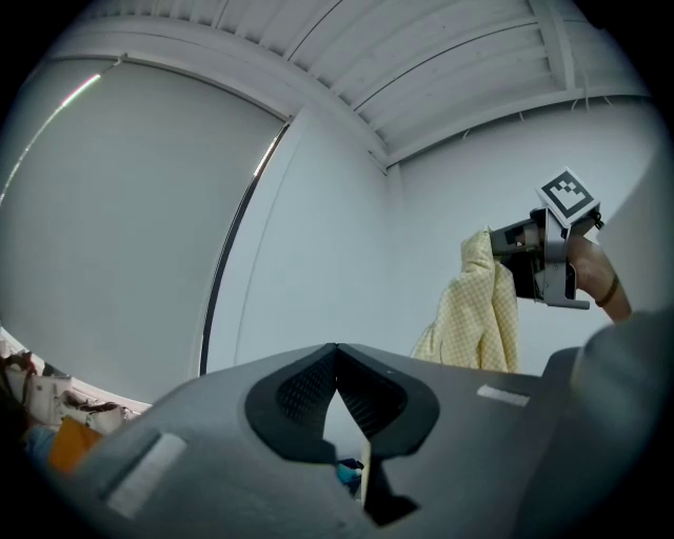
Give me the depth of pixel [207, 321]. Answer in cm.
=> 50.8
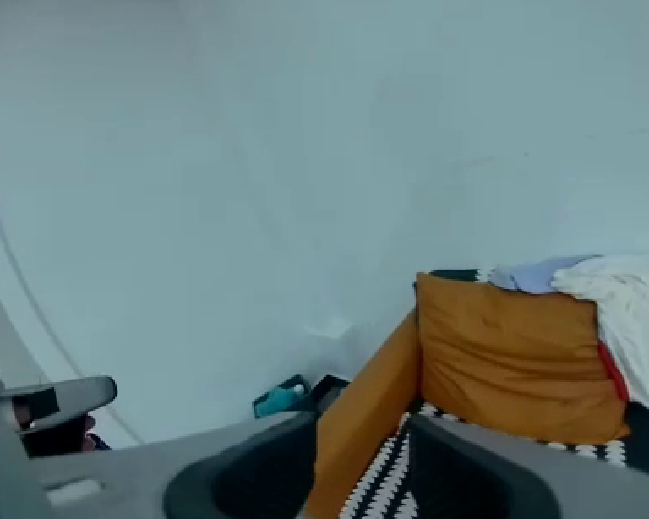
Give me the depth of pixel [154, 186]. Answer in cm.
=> 89.0
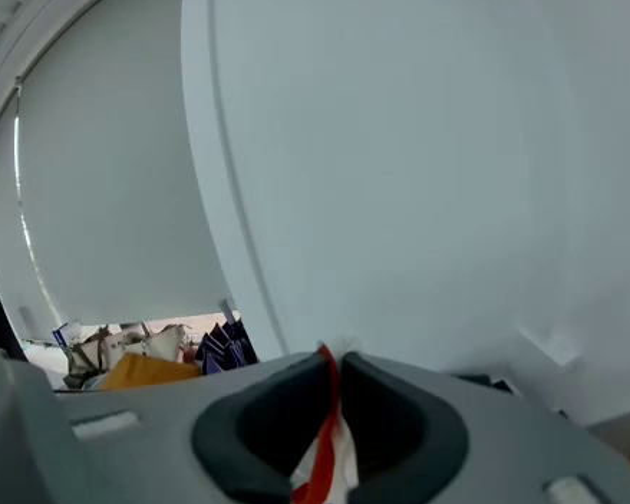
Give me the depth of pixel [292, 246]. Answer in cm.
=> 57.6
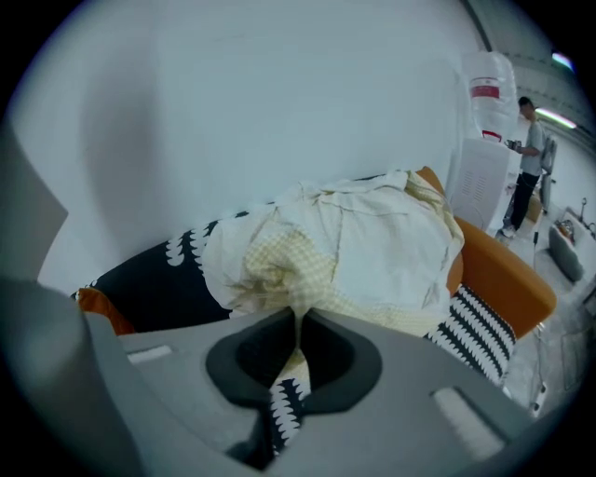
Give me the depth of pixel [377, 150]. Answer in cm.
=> 33.9
